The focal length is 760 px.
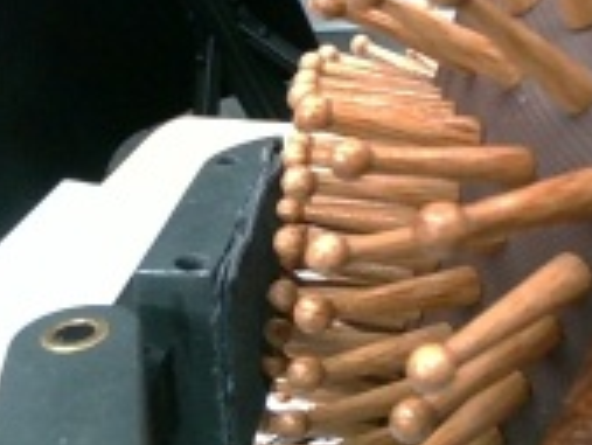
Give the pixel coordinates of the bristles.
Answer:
(425, 257)

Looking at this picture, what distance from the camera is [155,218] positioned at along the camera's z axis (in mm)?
473

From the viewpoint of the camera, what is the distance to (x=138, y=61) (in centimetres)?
155.1

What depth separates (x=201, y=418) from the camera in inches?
3.37

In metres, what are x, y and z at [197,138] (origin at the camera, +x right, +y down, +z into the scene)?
(-0.070, -0.063, 0.571)

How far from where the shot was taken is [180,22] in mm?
1580

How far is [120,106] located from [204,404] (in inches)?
60.34

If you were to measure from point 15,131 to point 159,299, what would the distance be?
144.3 cm

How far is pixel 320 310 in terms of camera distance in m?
0.086

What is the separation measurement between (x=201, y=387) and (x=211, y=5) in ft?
4.661

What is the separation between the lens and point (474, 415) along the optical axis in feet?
0.258

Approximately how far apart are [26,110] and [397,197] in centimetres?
145.0

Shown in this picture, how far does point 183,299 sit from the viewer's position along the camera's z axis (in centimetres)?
8.3

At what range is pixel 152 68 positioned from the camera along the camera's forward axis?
62.18 inches

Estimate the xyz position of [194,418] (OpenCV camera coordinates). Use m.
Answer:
(-0.010, 0.021, 0.086)
